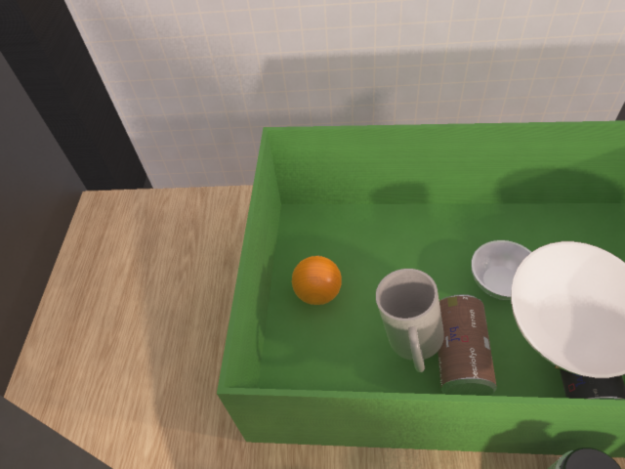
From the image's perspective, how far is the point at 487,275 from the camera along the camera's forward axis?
77.2cm

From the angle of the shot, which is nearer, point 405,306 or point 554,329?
point 554,329

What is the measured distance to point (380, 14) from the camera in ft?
3.139

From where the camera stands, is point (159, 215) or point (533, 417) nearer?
point (533, 417)

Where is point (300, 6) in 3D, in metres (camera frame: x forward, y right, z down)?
(0.948, -0.022, -0.416)

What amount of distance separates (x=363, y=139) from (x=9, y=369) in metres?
0.604

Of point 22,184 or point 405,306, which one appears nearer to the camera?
point 405,306

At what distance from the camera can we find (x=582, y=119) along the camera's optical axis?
114.3 centimetres

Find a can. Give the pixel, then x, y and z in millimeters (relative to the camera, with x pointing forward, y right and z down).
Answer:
(465,348), at (640, 188, 140)

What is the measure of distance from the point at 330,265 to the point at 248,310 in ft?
0.486

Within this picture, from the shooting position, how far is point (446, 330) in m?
0.666

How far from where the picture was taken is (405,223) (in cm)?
84.8

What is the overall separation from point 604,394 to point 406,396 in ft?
0.846

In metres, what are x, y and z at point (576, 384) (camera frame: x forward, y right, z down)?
(0.616, 0.314, 0.178)

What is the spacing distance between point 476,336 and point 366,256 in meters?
0.223

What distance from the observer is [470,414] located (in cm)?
52.8

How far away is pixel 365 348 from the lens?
0.721 m

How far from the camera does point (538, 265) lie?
2.051 feet
